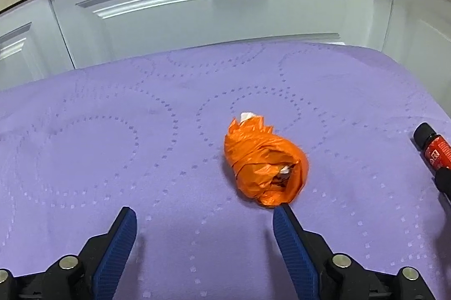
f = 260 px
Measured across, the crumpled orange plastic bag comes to 2.1 inches.
